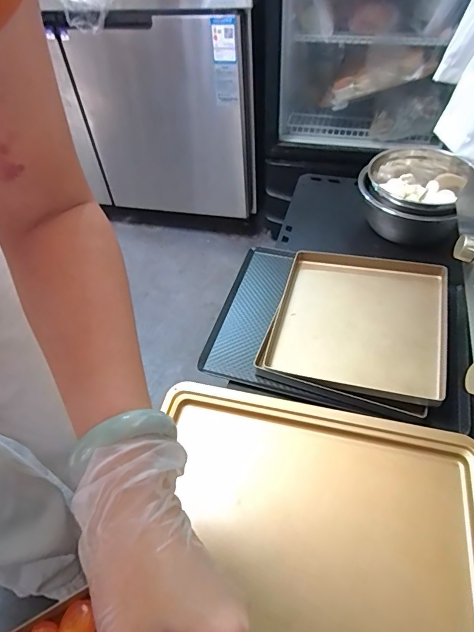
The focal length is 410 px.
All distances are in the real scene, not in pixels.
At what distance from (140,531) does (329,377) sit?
0.52 metres

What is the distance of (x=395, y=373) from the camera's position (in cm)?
67.2

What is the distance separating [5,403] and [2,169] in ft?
1.25

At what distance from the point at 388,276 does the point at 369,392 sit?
0.27 meters

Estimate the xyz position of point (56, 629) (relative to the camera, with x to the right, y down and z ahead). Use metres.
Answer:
(-0.159, 0.277, 0.364)

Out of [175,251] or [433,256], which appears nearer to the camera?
[433,256]

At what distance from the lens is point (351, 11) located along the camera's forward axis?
4.056ft

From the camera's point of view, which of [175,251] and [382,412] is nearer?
[382,412]

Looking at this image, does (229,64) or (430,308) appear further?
(229,64)

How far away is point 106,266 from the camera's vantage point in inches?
10.71

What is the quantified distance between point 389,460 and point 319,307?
0.972 ft

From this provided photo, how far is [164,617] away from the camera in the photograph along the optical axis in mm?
177

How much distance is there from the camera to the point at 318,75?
1.58 meters

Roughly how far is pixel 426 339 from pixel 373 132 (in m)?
0.89

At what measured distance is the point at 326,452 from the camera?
62.8 centimetres

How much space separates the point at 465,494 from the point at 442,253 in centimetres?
49.8

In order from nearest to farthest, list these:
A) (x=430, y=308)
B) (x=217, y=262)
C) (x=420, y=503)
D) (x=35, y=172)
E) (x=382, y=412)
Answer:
(x=35, y=172) < (x=420, y=503) < (x=382, y=412) < (x=430, y=308) < (x=217, y=262)

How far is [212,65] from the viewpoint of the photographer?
47.09 inches

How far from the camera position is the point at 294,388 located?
700 millimetres

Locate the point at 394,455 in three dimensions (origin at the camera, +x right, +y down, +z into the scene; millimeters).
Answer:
(234, 208, 614)

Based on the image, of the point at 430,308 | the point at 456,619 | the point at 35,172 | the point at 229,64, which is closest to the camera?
the point at 35,172

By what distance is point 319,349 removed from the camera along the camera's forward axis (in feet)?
2.38

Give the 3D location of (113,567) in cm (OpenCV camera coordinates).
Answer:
(-5.4, 11.1, 18.1)
